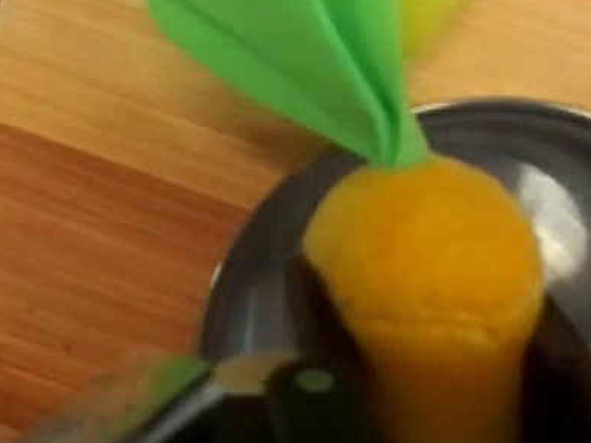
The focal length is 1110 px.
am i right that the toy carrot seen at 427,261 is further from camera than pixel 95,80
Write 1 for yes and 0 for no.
0

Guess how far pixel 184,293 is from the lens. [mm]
Its depth is about 222 mm.

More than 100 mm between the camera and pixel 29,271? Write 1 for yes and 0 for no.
1

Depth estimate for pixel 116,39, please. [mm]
Maybe 215 mm.

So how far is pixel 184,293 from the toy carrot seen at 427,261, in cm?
Close to 8.2 cm.

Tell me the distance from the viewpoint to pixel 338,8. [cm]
Looks like 16.1 cm.

